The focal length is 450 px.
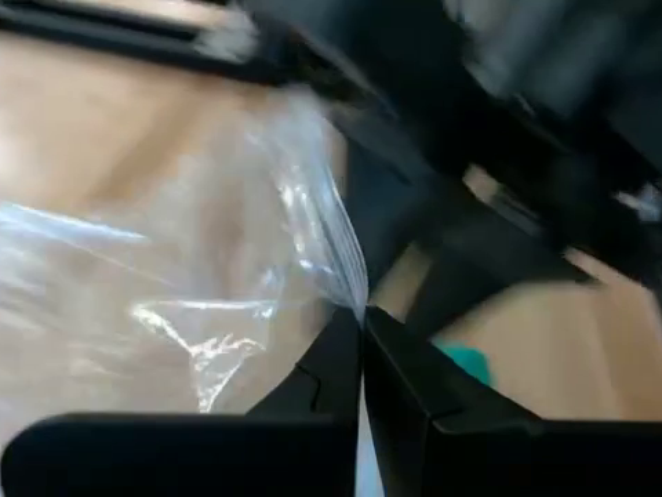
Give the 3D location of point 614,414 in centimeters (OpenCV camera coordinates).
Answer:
(17.8, 10.5, 28.5)

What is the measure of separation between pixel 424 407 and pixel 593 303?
1.130 feet

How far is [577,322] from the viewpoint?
1.090 feet

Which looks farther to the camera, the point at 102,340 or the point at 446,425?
the point at 102,340

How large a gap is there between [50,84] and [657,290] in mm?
590

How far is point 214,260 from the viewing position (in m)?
0.322

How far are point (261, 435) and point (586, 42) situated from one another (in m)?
0.123

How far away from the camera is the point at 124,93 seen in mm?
455

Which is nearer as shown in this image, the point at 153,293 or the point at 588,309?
the point at 153,293

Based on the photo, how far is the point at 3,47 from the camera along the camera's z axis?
0.483 meters

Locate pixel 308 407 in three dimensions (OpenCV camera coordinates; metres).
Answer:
(-0.003, 0.021, 0.060)

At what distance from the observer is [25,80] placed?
445 mm

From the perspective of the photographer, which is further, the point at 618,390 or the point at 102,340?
the point at 618,390

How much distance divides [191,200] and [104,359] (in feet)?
0.476

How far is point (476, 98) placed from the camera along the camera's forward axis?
123mm

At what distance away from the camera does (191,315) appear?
28.9cm

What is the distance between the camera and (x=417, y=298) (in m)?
0.167
